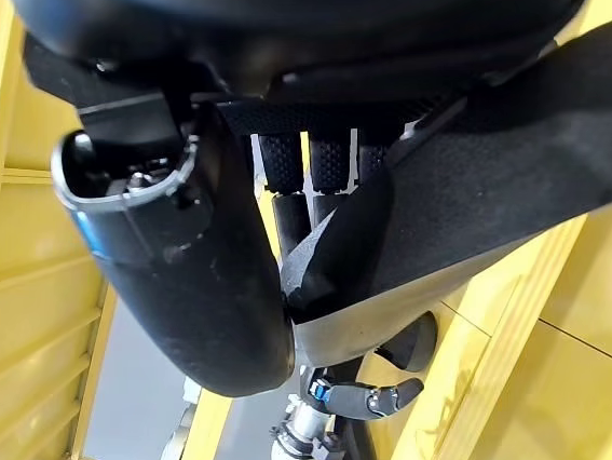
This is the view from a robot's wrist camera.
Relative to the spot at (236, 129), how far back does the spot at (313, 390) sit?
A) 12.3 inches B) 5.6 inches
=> A
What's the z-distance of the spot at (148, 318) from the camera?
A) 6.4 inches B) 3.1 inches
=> B
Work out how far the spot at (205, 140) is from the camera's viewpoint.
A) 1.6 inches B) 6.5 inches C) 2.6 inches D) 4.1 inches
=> C
